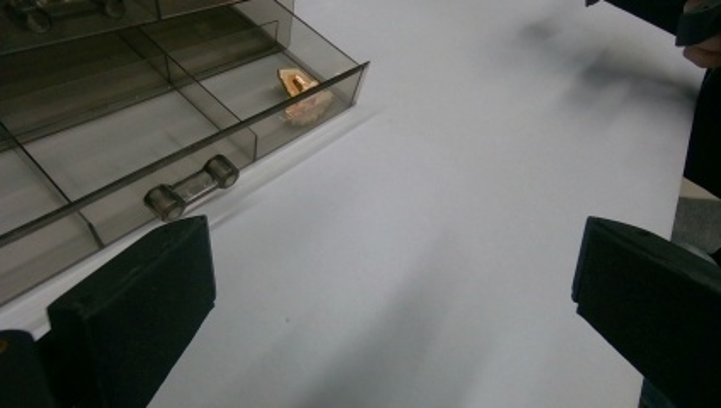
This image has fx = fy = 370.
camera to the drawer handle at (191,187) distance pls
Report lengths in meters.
0.145 m

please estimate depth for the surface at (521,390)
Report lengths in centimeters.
14.6 cm

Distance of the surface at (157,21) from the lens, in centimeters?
16.5 cm

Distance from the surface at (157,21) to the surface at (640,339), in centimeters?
20.4 cm

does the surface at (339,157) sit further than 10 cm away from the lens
yes

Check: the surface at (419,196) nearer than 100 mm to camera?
no

